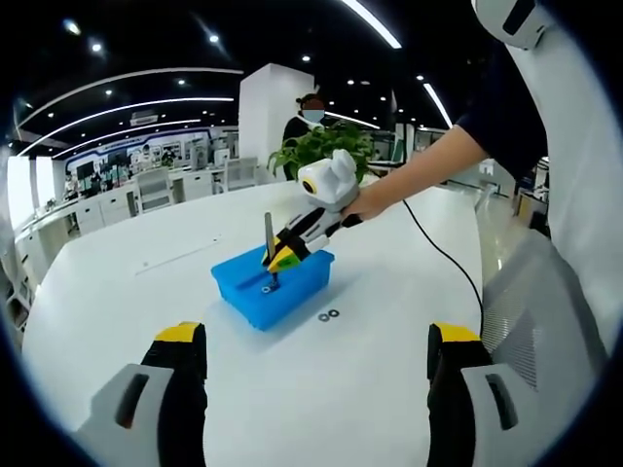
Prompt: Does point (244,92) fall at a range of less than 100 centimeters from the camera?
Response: no

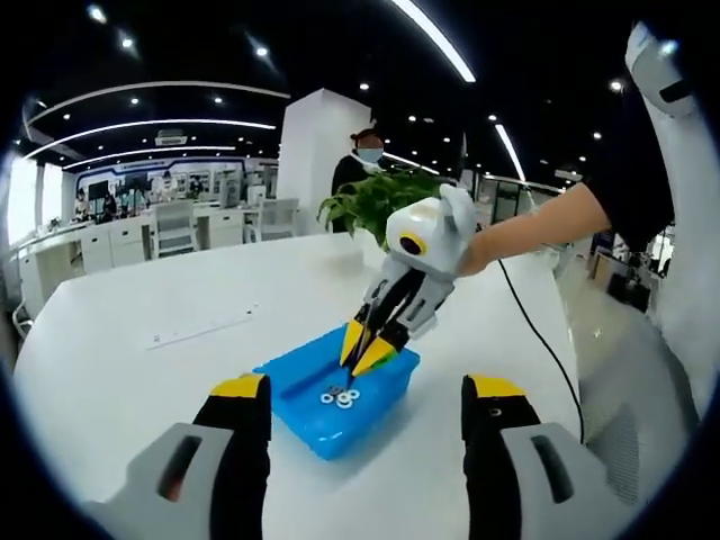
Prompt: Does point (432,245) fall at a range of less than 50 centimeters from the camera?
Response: yes

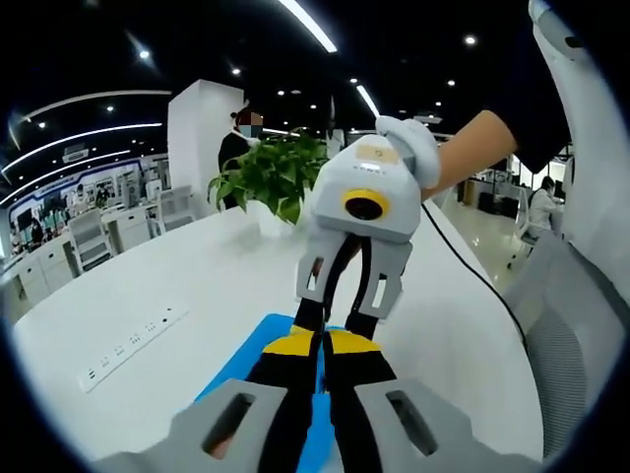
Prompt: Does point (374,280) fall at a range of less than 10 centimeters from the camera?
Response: no

